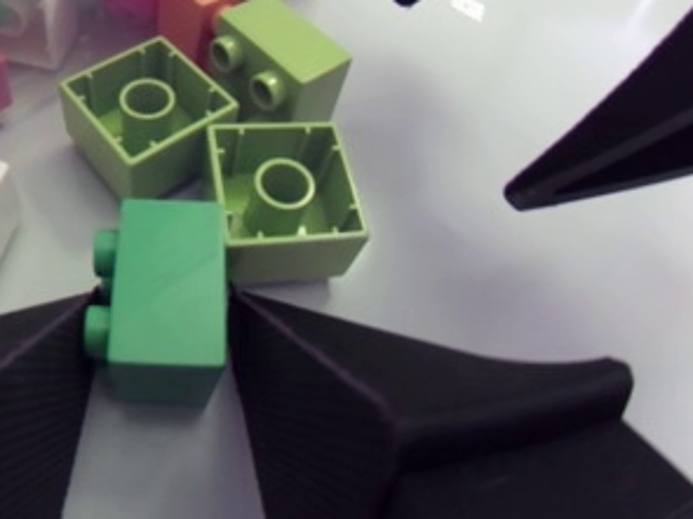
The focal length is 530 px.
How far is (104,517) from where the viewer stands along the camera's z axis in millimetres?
91

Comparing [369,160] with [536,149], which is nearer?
[369,160]

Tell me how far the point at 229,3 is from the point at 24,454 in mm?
122

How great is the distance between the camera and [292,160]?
127 mm

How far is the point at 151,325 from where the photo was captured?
8.4cm

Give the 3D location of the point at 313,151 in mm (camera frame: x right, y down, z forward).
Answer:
(-8, -26, 126)

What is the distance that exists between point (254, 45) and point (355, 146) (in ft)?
0.15

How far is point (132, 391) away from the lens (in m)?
0.09

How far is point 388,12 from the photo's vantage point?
0.642 feet

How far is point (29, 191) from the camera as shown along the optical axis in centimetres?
11.6

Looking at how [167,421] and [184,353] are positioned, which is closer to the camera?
[184,353]

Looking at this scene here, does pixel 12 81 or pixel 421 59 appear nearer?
pixel 12 81

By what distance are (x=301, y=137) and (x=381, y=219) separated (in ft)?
0.12

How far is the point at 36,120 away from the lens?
4.94 inches

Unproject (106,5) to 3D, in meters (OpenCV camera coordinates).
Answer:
(-0.064, -0.070, 0.124)

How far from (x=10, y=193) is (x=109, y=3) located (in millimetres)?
63

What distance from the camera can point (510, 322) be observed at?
14.3 centimetres
